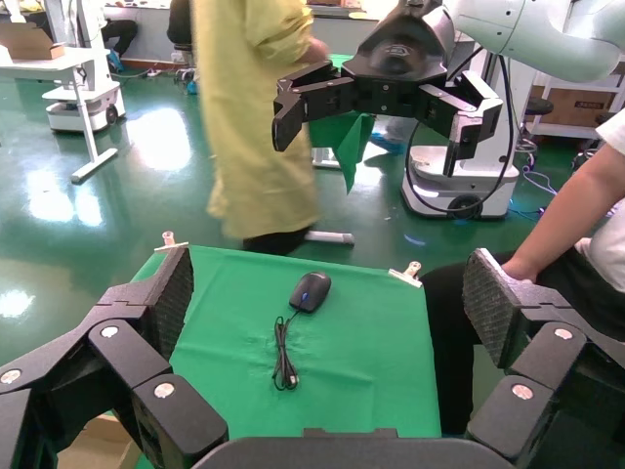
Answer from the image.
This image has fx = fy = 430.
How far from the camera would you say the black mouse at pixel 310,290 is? 0.79 m
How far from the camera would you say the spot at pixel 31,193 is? 2.36 m
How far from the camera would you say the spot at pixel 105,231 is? 2.12 m
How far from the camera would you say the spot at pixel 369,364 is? 0.69 m
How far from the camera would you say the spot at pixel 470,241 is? 2.21 m
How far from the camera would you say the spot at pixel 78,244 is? 2.01 m
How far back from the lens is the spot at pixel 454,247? 2.16 m
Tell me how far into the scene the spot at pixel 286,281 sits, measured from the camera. 0.84 m
